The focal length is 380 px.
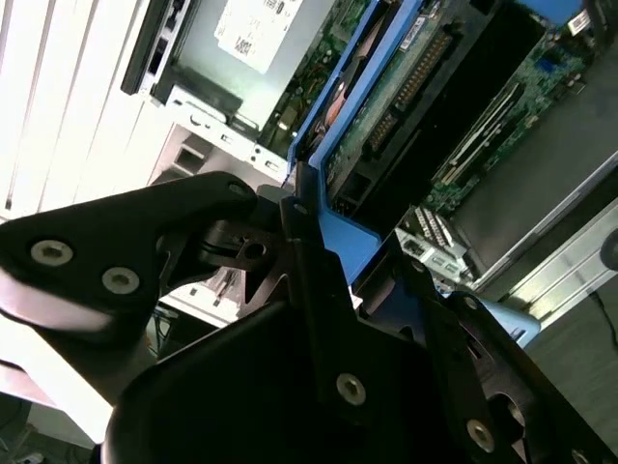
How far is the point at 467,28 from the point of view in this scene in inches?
4.32

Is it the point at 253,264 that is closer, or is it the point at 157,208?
the point at 157,208

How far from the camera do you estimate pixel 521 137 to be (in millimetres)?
424

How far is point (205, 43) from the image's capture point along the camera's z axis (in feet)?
0.871

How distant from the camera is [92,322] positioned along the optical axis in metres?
0.063

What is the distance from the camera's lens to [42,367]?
67mm

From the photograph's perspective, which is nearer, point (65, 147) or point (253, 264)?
point (253, 264)

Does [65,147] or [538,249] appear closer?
[538,249]

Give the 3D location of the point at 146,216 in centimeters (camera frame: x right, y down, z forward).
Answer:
(-3.6, -0.3, 8.4)

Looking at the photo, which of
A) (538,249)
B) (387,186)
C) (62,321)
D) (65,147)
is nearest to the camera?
(62,321)

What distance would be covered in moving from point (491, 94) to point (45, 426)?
8.833 feet

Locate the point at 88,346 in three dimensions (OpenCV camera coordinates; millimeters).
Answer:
(-38, 20, 66)

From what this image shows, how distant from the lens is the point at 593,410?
6.578ft

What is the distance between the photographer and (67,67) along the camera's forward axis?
42.6cm

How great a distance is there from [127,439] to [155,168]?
0.475 meters

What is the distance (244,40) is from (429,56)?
0.611 feet

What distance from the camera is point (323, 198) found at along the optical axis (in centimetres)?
13.5

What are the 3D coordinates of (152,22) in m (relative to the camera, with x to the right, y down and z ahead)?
(-0.102, -0.136, 0.248)

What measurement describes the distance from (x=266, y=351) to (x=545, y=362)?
2.217 meters

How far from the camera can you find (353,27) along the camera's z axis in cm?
37.9

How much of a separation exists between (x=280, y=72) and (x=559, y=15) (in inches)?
7.81

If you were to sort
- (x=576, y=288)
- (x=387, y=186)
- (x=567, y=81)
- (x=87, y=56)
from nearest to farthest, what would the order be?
(x=387, y=186)
(x=567, y=81)
(x=87, y=56)
(x=576, y=288)

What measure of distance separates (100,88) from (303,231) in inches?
17.30
